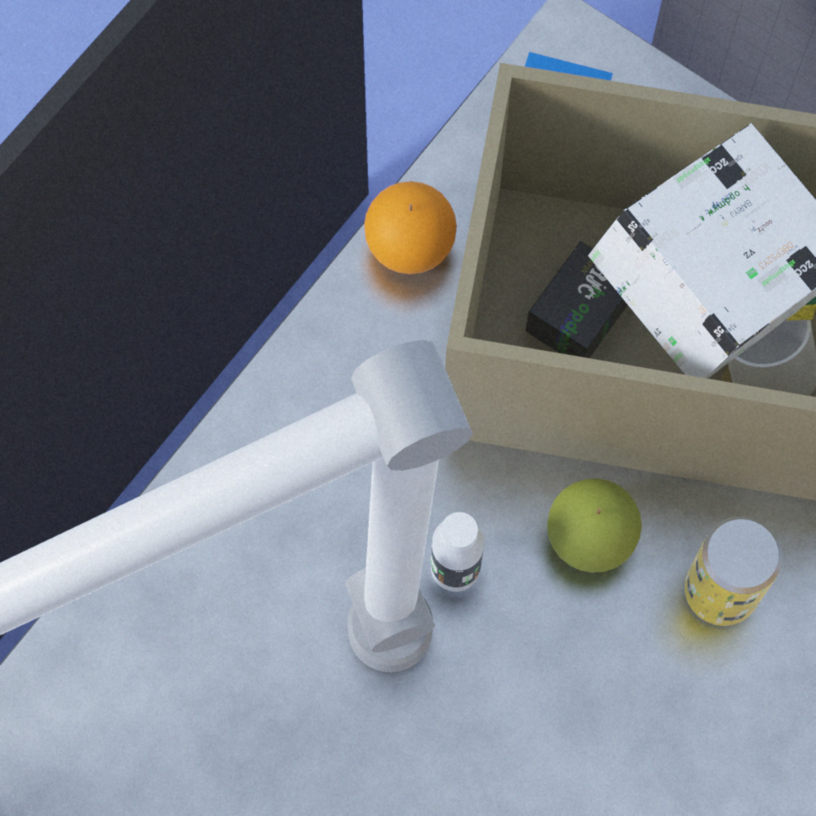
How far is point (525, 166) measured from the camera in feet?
6.250

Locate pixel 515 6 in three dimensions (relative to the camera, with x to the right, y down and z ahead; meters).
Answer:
(0.151, -0.565, 2.957)

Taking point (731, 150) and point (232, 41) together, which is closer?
point (731, 150)

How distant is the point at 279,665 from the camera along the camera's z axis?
5.947 feet

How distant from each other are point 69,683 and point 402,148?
4.140ft

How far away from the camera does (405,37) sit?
2.941m

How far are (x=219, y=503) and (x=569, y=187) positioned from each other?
0.731m

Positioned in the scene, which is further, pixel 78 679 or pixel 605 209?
pixel 605 209

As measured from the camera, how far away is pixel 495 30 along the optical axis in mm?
2945

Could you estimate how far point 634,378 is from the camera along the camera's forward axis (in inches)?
65.60

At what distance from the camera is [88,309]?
7.304ft

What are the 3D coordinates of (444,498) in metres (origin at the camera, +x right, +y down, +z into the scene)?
(0.032, 0.080, 1.863)

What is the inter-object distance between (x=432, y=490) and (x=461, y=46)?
5.325 ft

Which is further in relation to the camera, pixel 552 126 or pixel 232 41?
pixel 232 41

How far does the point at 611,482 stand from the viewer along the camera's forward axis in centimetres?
181.0

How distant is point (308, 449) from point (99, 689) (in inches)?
23.78

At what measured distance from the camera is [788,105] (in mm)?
2521

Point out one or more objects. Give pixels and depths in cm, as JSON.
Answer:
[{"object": "bottle", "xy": [457, 552], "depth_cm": 174.0}]
